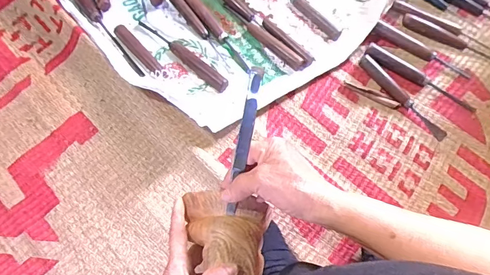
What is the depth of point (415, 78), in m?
0.62
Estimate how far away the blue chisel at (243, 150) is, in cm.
40.7
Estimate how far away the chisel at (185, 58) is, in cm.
63.5
